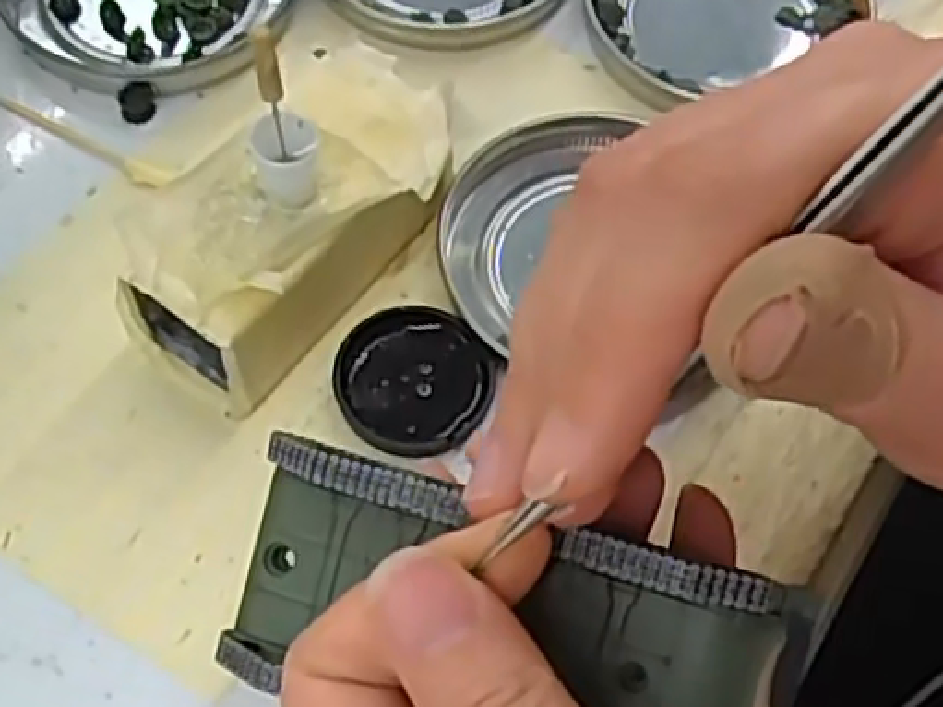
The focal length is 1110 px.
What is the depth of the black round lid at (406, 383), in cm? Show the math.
Edges: (332, 383), (497, 383)
Physical span ≈ 3.8 cm
Span in pixels = 497 − 332 = 165 px
Distance = focal length × physical span ÷ span in pixels = 1110 × 3.8 ÷ 165 = 25.6 cm
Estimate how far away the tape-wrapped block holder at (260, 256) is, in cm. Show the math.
Edges: (427, 88), (160, 370)
Physical span ≈ 8.7 cm
Span in pixels = √((427 − 160)² + (370 − 88)²) = 388 px
Distance = focal length × physical span ÷ span in pixels = 1110 × 8.7 ÷ 388 = 24.9 cm
